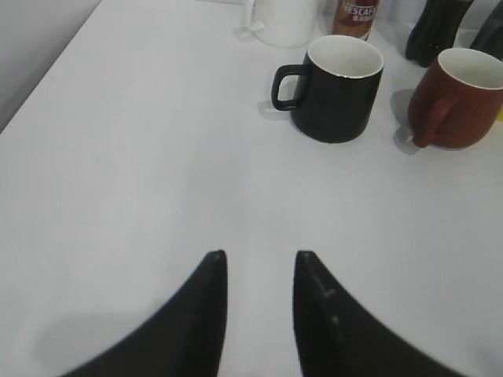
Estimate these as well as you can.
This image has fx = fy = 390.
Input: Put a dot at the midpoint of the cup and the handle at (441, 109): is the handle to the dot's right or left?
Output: Right
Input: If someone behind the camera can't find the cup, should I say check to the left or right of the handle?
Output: Left
